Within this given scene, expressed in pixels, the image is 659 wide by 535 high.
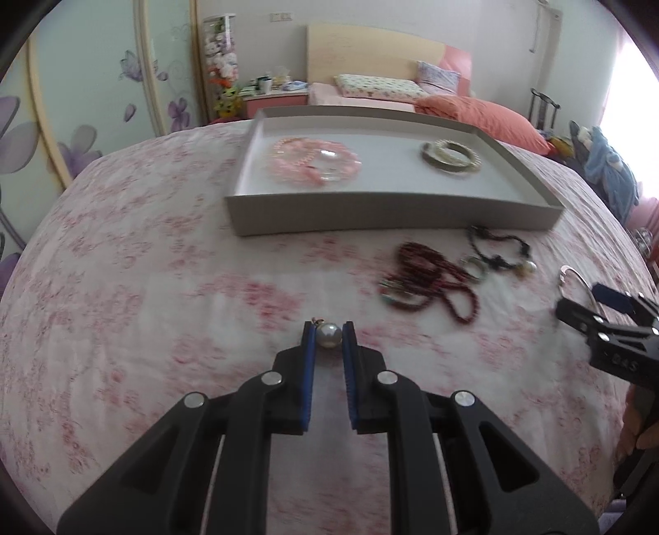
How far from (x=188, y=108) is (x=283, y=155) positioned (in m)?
1.819

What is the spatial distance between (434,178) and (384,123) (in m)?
0.127

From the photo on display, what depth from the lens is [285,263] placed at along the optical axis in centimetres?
15.8

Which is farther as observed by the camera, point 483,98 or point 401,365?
point 483,98

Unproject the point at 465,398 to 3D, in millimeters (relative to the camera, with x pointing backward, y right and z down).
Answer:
(-63, 43, 40)

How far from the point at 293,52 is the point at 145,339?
7.247 ft

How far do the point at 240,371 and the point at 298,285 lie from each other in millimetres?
60

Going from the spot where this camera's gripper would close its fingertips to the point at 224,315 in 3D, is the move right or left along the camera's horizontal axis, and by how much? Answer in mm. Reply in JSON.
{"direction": "left", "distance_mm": 58}

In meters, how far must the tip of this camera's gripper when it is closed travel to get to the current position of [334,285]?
0.031

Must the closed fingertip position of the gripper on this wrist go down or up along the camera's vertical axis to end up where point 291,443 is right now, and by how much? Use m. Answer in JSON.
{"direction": "down", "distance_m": 0.044}

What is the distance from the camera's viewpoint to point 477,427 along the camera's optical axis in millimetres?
50

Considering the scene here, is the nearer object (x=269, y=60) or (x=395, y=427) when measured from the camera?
(x=395, y=427)

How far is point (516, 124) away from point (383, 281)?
143.6cm

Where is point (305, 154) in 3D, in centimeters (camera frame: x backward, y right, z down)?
(-23.4, -2.3, -11.3)

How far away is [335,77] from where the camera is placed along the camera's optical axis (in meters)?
1.561

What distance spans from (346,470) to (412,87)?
209.6 centimetres

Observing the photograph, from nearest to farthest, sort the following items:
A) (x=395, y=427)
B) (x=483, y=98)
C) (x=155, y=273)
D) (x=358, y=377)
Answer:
(x=395, y=427)
(x=358, y=377)
(x=155, y=273)
(x=483, y=98)

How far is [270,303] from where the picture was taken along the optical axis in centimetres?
13.9

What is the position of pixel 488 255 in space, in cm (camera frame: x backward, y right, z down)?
(-17.1, 12.6, -1.0)

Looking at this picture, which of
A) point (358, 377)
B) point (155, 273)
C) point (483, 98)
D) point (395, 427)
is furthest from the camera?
point (483, 98)

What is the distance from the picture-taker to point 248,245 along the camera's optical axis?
6.54 inches

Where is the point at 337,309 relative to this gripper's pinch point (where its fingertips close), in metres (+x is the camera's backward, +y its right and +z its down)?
(-0.008, 0.005, -0.012)

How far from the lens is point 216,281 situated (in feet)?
0.479

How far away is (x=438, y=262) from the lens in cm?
15.7

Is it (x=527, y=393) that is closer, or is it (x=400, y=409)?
(x=400, y=409)

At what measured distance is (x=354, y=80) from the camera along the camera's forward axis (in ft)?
4.704

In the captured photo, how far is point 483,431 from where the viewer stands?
0.168 ft
